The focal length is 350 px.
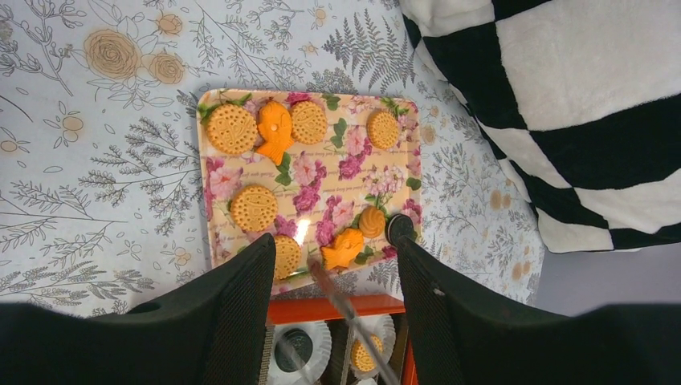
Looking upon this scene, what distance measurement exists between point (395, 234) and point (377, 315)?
0.368ft

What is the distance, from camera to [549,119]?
1.385ft

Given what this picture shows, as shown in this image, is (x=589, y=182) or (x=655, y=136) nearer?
(x=655, y=136)

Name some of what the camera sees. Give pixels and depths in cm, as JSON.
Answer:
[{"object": "flowered rectangular tray", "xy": [393, 180], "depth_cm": 47.9}]

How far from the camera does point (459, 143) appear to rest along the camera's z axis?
568 millimetres

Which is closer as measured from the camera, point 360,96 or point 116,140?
point 116,140

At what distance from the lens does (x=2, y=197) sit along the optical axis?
0.251 meters

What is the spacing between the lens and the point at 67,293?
0.277m

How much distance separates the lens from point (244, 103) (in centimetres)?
35.0

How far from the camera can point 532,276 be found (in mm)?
755

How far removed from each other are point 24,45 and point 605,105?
21.62 inches

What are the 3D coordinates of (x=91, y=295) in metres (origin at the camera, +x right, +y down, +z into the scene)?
(-0.211, 0.084, 0.287)

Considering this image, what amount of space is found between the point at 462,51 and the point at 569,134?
0.559 feet

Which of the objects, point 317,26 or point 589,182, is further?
point 589,182

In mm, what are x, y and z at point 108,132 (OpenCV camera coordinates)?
(-196, -53, 285)

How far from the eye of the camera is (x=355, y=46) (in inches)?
16.87

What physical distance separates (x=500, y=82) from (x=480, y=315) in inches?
16.84

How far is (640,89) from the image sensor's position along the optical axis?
366 mm
